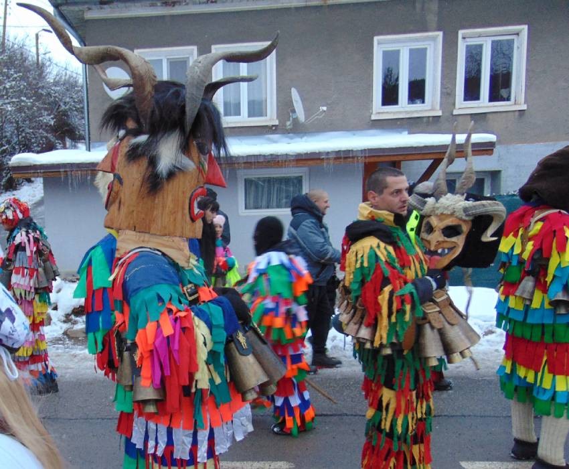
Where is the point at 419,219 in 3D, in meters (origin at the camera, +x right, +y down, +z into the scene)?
(0.94, -0.11, 3.25)

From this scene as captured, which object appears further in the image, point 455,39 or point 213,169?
point 455,39

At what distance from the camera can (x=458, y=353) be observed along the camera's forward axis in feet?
8.93

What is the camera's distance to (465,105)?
9750 millimetres

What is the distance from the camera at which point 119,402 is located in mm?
2133

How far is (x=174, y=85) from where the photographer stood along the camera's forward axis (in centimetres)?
208

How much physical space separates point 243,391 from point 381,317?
1035 mm

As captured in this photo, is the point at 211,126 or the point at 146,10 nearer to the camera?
the point at 211,126

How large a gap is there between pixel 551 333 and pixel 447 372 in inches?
93.0

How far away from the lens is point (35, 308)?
488 cm

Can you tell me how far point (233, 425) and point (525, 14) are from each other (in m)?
10.2

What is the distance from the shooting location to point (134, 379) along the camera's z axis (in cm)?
184

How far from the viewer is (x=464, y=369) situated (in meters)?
5.26

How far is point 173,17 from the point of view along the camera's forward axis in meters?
9.77

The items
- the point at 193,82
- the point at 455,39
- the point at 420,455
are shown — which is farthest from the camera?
the point at 455,39

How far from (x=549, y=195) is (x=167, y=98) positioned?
248cm

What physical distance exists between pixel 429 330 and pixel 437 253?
1.89 ft

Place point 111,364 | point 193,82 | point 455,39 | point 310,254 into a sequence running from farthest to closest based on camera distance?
point 455,39 > point 310,254 > point 111,364 > point 193,82

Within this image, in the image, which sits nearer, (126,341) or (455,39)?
(126,341)

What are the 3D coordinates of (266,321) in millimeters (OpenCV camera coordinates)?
(-136, 671, 3570)

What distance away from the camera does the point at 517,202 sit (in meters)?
8.32

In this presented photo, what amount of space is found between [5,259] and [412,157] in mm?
6608

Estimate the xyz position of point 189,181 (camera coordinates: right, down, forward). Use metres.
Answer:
(-0.42, -0.23, 2.02)
